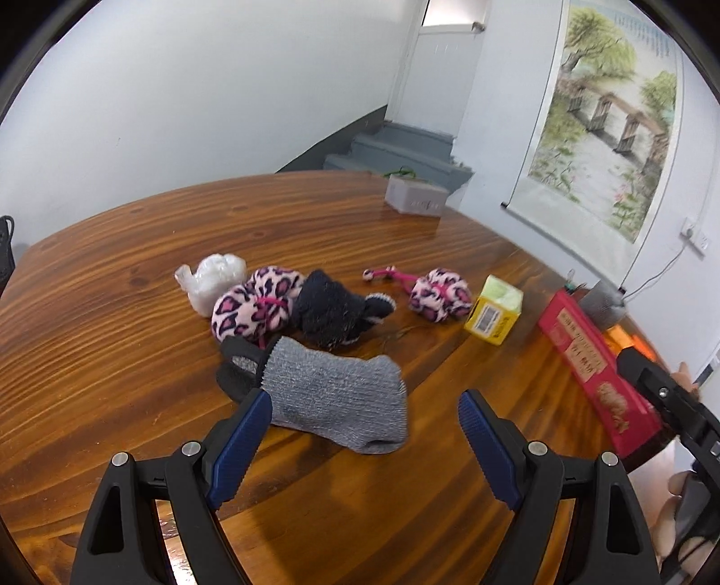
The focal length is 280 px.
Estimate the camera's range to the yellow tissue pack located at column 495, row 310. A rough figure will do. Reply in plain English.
I'd say 24 centimeters.

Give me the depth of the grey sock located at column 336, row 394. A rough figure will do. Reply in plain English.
Roughly 14 centimeters from the viewpoint.

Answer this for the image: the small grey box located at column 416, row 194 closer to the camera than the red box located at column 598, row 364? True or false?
false

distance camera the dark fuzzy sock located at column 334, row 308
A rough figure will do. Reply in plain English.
Roughly 19 centimeters from the viewpoint.

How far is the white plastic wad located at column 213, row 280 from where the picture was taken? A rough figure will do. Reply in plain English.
The camera is 20 centimeters from the white plastic wad located at column 213, row 280.

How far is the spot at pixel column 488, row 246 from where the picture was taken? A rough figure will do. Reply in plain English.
Close to 48 centimeters.

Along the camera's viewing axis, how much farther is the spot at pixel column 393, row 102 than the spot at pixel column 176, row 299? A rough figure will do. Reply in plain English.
It's 144 centimeters deeper.

